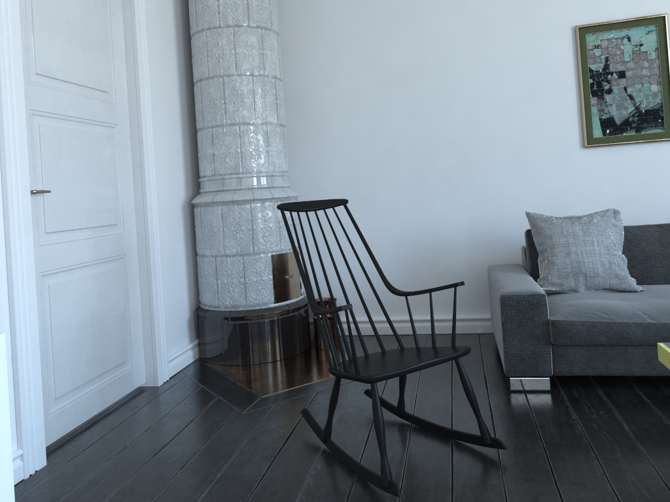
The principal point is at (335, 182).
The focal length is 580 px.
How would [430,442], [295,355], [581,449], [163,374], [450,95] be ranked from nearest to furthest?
1. [581,449]
2. [430,442]
3. [163,374]
4. [295,355]
5. [450,95]

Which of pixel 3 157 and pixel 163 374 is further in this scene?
pixel 163 374

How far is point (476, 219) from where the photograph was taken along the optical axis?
3.97m

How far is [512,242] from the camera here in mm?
3918

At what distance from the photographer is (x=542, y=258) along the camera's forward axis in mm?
3289

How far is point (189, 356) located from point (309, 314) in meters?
0.83

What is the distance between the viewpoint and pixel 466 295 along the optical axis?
3.98 metres

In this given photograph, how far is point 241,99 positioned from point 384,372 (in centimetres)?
217

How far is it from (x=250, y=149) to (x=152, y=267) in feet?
3.08

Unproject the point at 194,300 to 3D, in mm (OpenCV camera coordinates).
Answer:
(-938, 789, 3849)

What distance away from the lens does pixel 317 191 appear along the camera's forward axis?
4192mm

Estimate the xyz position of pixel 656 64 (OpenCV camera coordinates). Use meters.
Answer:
(2.09, -0.77, 3.74)

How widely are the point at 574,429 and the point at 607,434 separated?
0.41 ft

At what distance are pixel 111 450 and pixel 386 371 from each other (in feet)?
4.27

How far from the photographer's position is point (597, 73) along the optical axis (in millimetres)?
3809

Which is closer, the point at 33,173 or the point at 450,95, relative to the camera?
the point at 33,173

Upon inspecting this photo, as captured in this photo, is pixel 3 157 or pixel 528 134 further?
pixel 528 134

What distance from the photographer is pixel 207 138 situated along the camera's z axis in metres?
3.73

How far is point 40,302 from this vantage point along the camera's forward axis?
2.51m

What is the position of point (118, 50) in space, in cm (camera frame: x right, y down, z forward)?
(-122, -74, 325)

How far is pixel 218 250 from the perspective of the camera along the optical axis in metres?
3.63

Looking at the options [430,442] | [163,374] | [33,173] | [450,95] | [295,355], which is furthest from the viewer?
[450,95]

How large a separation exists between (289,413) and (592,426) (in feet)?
4.37
